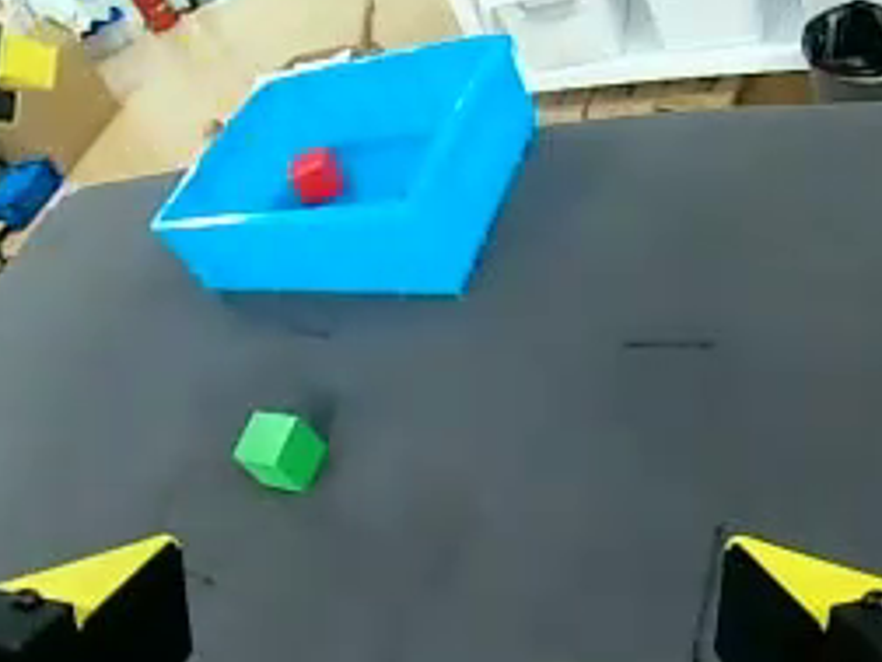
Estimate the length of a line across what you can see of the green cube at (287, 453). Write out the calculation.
Physical span ≈ 4.5 cm
Endpoints: (243, 431), (321, 471)
Apparent span = √((321 − 243)² + (471 − 431)²) = 88 px
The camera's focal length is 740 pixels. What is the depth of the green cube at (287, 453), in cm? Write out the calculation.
Depth = focal length × physical span / apparent span = 740 × 4.5 / 88 = 37.8 cm
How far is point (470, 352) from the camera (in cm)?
38.5
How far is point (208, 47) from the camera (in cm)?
317.5
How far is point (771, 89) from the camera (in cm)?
153.2
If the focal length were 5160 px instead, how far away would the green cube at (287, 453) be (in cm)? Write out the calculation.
Depth = focal length × physical span / apparent span = 5160 × 4.5 / 88 = 263.9 cm
